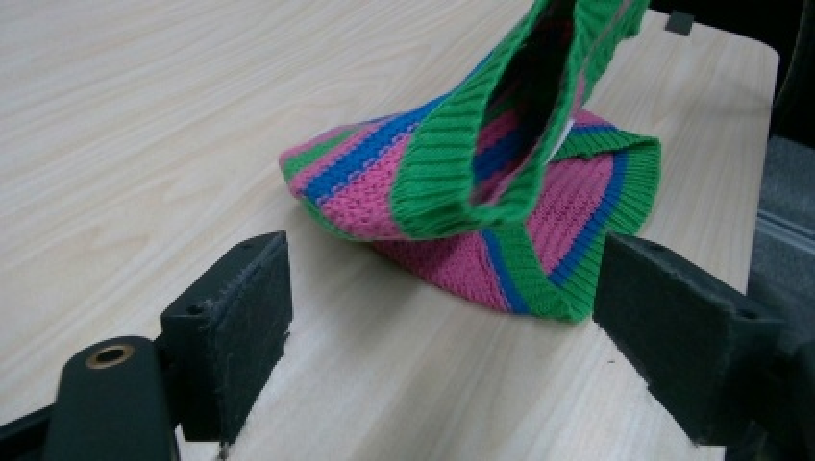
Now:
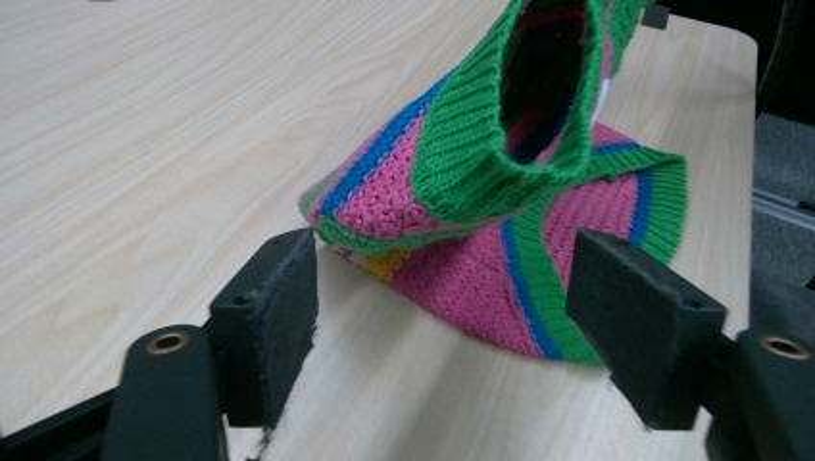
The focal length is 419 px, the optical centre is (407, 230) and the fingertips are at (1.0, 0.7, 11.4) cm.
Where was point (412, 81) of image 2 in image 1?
[437, 63]
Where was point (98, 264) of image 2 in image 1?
[133, 198]
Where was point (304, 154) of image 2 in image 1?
[330, 120]
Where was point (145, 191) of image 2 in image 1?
[179, 140]
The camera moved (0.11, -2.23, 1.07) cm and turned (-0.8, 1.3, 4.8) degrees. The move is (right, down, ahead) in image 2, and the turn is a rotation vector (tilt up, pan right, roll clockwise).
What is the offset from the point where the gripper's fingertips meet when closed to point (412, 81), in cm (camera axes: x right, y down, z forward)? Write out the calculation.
Match in image 1: (437, 63)
Lens distortion: small
Corrected for the turn = (437, 63) rotated by (0.8, -1.3, -4.8) degrees = (413, 55)
Shift in y = 55 − 81 = -26 px
Pixels from centre = 55 − 230 = -175 px
Depth = (focal length × move down − pixels from centre × move ahead) ÷ shift = (419 × (-2.23) − (-175) × 1.07) ÷ (-26) = (-934.37 − (-187.25)) ÷ (-26) = -747.12 ÷ (-26) = 28.7 cm
Right of the camera = (x − centre x) × depth ÷ focal length = (412 − 407) × 28.7 ÷ 419 = 0.3 cm
Down from the camera = (y − centre y) × depth ÷ focal length = (81 − 230) × 28.7 ÷ 419 = -10.2 cm
From the fingertips = (right, down, depth) − fingertips = (0.3, -10.2, 28.7) − (1.0, 0.7, 11.4) = (-0.7, -10.9, 17.3) cm
Would closing now pinch that exact spot? no
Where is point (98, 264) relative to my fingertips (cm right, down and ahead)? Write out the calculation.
Match in image 1: (133, 198)
Lens distortion: small
Corrected for the turn = (133, 198) rotated by (0.8, -1.3, -4.8) degrees = (117, 215)
Shift in y = 215 − 264 = -49 px
Pixels from centre = 215 − 230 = -15 px
Depth = (focal length × move down − pixels from centre × move ahead) ÷ shift = (419 × (-2.23) − (-15) × 1.07) ÷ (-49) = (-934.37 − (-16.05)) ÷ (-49) = -918.32 ÷ (-49) = 18.7 cm
Right of the camera ≈ -14.0 cm
Down from the camera ≈ 1.5 cm
From the fingertips = (right, down, depth) − fingertips = (-14.0, 1.5, 18.7) − (1.0, 0.7, 11.4) = (-15.0, 0.8, 7.3) cm
Would closing now pinch that exact spot? no
